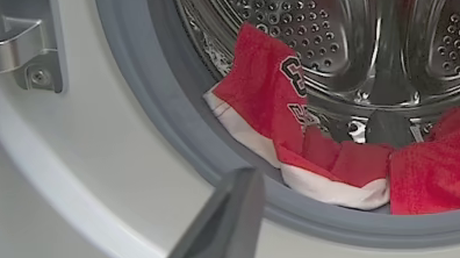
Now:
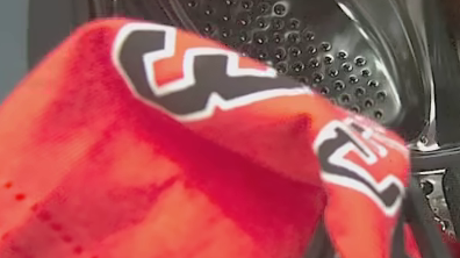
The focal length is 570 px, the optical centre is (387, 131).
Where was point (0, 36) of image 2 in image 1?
out of view
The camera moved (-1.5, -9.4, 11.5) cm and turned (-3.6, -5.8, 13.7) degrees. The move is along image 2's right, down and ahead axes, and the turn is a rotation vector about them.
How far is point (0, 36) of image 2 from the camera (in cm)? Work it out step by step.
Match in image 1: out of view, so can't triangulate
Depth ≈ 13.4 cm
